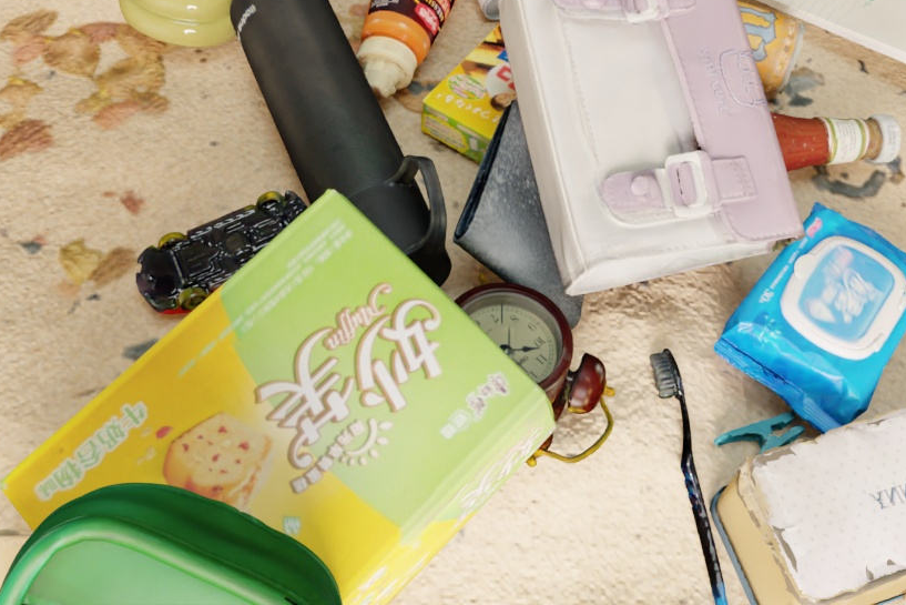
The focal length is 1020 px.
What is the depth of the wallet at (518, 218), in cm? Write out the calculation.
Edge pixels: (504, 111), (576, 326)
Real size ≈ 14.2 cm
Size in the image = sqrt((576 - 504)^2 + (326 - 111)^2) = 227 px
Distance = focal length * real size / size in the image = 1020 * 14.2 / 227 = 63.8 cm
